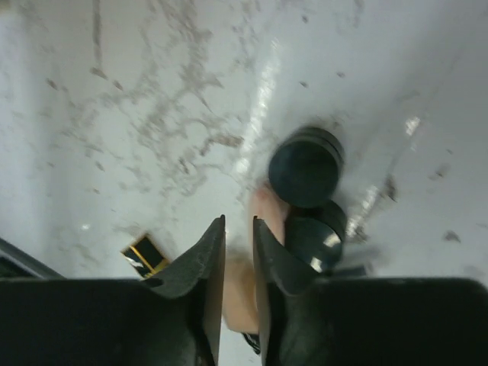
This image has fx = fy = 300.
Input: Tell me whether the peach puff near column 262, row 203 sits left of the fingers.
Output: No
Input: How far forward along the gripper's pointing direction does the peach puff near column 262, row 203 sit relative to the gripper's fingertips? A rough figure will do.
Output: 4 centimetres ahead.
